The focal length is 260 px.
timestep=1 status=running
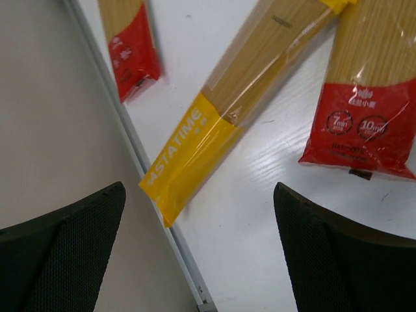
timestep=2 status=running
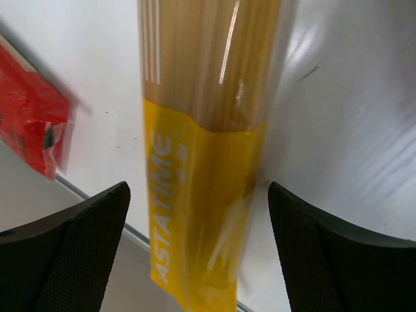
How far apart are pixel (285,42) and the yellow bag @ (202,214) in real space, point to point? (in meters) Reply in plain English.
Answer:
Pixel (285,42) and the yellow bag @ (202,214) sit about 0.093 m from each other.
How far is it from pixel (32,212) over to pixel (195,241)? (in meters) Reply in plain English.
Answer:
The direct distance between pixel (32,212) and pixel (195,241) works out to 0.269 m.
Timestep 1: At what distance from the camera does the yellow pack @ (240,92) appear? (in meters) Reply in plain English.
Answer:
The depth of the yellow pack @ (240,92) is 0.252 m.
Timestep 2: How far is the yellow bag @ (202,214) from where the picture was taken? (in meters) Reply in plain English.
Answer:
The distance from the camera to the yellow bag @ (202,214) is 0.136 m.
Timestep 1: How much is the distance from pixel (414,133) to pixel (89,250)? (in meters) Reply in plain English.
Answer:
The vector from pixel (414,133) to pixel (89,250) has a length of 0.238 m.
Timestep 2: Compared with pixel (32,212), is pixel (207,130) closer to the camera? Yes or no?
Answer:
Yes.
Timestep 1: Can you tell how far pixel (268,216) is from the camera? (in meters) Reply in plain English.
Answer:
The distance between the lens and pixel (268,216) is 0.282 m.
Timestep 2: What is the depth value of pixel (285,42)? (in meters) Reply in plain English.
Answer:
Relative to the camera, pixel (285,42) sits at a depth of 0.116 m.
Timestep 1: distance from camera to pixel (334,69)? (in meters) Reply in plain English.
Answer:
Pixel (334,69) lies at roughly 0.220 m from the camera.
